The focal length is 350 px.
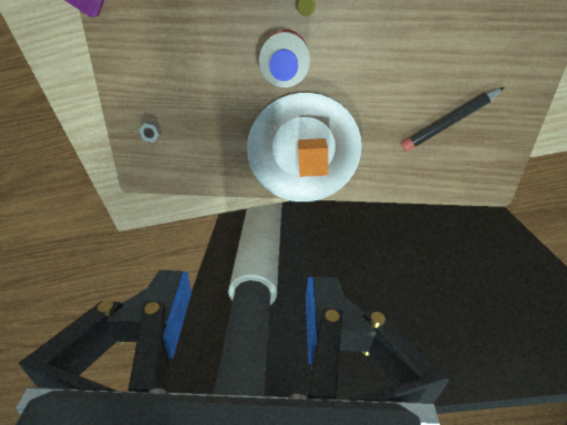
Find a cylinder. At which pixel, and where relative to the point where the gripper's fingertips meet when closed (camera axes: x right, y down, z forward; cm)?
(306, 7), offset (4.0, -26.7, 27.6)

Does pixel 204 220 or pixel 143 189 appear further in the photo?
pixel 204 220

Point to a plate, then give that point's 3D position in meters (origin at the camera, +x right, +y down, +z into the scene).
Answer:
(282, 142), at (-0.001, -0.105, 0.527)

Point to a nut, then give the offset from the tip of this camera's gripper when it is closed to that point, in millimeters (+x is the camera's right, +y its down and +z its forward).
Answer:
(146, 134), offset (-189, -143, 387)

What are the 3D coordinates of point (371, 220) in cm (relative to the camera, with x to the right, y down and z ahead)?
(24.8, 2.3, 99.7)

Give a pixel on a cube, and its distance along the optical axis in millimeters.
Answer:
[312, 157], 494 millimeters

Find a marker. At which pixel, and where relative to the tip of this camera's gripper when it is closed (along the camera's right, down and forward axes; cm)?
[450,120], offset (24.5, -15.6, 35.6)

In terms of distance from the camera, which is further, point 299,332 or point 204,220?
point 204,220

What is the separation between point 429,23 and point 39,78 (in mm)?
528

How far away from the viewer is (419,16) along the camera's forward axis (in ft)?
1.455

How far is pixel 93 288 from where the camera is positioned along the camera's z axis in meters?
1.623

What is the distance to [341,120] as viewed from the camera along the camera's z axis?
0.498 metres

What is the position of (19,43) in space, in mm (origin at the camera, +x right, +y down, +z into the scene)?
(-351, -225, 471)

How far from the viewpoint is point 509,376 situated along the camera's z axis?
21.70 inches

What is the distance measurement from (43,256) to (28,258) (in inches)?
2.93

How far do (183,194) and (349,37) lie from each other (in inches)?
13.40

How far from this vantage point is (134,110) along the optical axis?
0.512 m

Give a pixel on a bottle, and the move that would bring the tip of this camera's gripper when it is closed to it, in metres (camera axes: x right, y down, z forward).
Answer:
[285, 58], offset (0.015, -0.186, 0.226)

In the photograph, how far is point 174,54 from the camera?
473 millimetres

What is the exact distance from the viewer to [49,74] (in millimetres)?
490

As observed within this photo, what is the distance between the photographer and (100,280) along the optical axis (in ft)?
5.242

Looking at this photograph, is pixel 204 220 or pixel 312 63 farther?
pixel 204 220

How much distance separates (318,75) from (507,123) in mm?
282
